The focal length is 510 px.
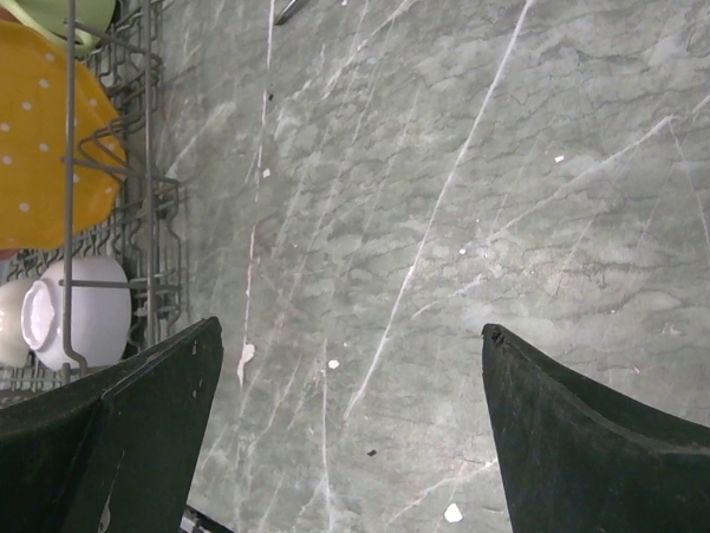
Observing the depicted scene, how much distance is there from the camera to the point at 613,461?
67 mm

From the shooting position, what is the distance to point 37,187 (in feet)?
1.403

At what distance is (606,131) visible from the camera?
221 millimetres

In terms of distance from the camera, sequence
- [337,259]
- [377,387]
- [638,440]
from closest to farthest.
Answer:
1. [638,440]
2. [377,387]
3. [337,259]

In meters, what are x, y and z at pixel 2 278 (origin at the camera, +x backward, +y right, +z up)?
(-0.684, -0.466, -0.016)

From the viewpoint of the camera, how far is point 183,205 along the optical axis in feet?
1.389

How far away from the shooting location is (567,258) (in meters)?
0.229

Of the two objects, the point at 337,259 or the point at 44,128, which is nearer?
the point at 337,259

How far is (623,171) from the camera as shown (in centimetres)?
21.6

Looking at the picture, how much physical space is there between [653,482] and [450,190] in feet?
0.726

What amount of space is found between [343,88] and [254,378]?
0.663 ft

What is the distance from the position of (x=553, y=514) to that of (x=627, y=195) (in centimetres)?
16.7

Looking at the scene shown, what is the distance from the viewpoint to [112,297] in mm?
431

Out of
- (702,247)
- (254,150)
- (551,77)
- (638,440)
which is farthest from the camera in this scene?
(254,150)

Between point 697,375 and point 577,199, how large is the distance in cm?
8.7

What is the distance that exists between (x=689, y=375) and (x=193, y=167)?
14.37 inches

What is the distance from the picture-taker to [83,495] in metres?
0.080

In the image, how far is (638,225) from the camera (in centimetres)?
21.2

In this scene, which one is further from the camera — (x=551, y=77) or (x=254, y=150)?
(x=254, y=150)

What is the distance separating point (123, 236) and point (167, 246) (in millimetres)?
70

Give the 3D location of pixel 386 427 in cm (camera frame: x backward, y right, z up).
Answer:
(-28.5, 1.8, -9.0)

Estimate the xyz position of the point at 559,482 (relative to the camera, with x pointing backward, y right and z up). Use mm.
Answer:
(-87, 35, -37)
